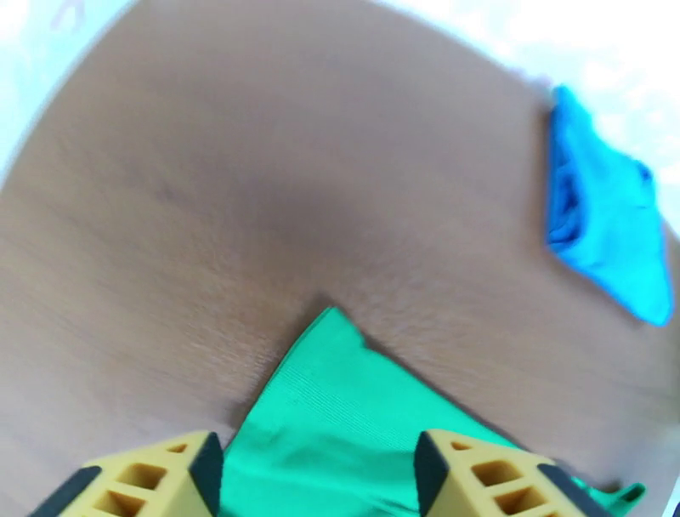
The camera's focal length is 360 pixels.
Quick one: depth of pixel 407,114 (inches)?
Answer: 9.8
How far away from the viewer does pixel 212,315 sit (inches)?
Answer: 7.7
Tell me if pixel 298,98 is nearer to the camera than 20 inches. (yes/no)
Answer: yes
Checking: how far is pixel 536,177 from pixel 212,315 (inches)?
Answer: 11.2
Pixel 147,205 or pixel 536,177, farther from camera?
Answer: pixel 536,177
Is pixel 271,120 less than 15 inches out from the lens? (yes/no)
Answer: yes
